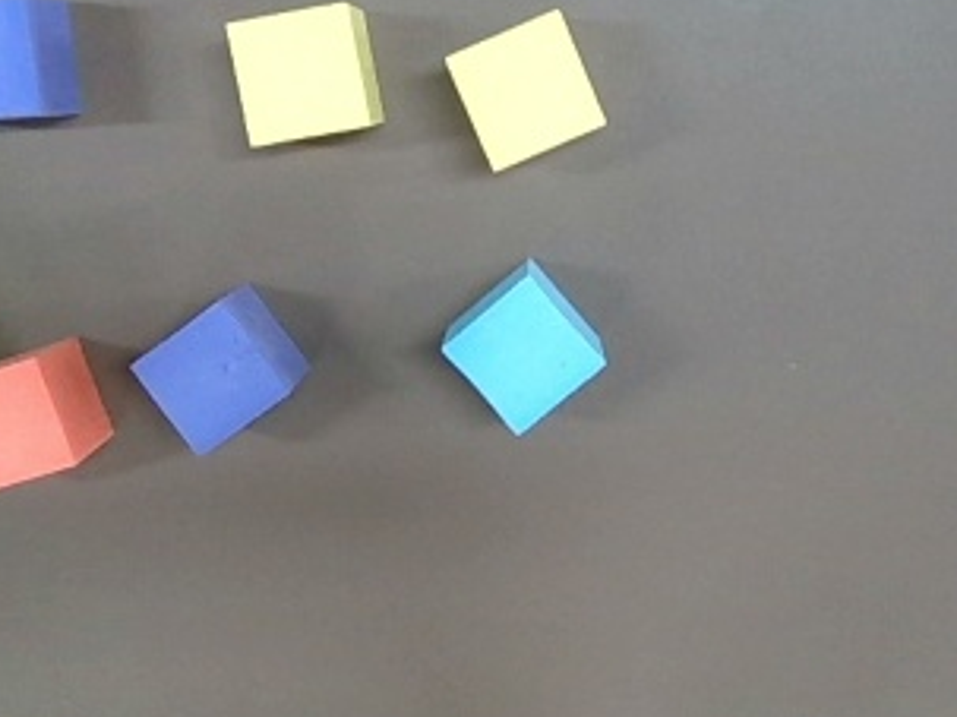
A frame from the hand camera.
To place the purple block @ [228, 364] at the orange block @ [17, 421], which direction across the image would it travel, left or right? left
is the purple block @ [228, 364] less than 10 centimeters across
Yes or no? Yes.
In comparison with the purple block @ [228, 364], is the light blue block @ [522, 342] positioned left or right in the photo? right
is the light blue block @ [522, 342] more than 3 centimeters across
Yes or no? Yes.
